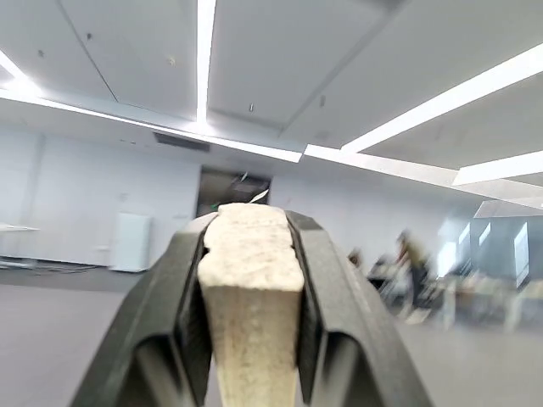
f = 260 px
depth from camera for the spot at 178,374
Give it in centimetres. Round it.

6 cm

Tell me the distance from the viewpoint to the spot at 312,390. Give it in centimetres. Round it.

7 cm

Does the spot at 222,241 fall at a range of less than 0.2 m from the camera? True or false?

True

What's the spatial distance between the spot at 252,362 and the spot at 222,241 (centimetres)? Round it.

3 cm

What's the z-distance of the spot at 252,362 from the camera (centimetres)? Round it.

7 cm

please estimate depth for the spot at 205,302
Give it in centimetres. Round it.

7 cm

